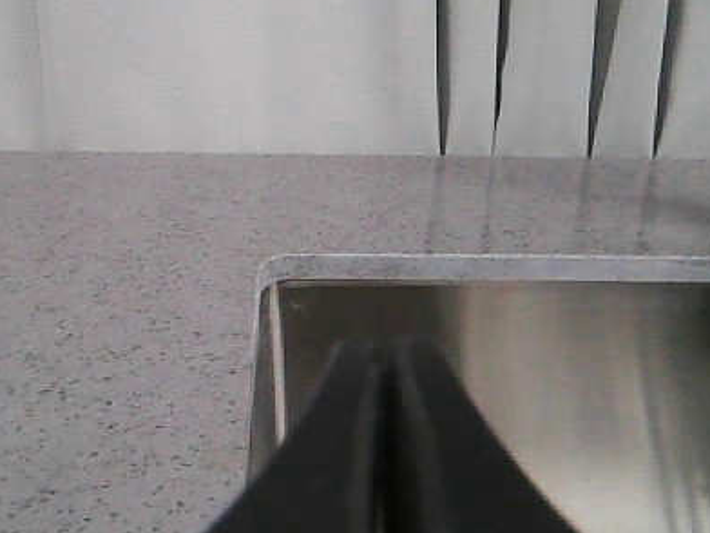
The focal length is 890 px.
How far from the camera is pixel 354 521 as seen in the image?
2.87 inches

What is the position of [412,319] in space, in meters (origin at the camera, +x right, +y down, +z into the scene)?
(0.031, 0.029, 0.489)

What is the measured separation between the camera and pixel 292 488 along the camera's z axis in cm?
7.6

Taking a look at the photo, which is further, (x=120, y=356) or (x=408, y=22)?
(x=408, y=22)

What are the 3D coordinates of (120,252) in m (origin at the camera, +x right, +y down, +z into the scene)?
(-0.124, -0.007, 0.472)

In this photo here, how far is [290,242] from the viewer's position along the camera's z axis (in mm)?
494

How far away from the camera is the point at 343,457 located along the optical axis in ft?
0.27

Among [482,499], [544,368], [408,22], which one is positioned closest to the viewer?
[482,499]

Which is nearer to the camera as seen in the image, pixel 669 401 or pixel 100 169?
pixel 669 401

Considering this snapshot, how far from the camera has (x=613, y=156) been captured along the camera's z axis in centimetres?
64.0

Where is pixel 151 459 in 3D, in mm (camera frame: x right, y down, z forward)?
(-71, 67, 320)

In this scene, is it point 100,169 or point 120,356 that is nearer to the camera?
point 120,356

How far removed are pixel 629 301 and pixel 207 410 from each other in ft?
0.84

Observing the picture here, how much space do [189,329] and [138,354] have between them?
29mm

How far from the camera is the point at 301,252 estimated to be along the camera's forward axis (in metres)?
0.48

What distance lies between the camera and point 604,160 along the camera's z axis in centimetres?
62.8

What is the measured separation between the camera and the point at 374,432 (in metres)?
0.09

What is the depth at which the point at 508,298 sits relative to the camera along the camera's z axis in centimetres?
48.9

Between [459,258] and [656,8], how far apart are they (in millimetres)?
252

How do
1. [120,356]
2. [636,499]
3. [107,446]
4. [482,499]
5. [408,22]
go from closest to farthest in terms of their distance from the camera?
[482,499] < [107,446] < [120,356] < [636,499] < [408,22]

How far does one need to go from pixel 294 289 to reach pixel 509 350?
0.12 metres

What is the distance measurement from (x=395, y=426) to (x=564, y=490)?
475 millimetres

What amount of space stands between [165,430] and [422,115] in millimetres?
353
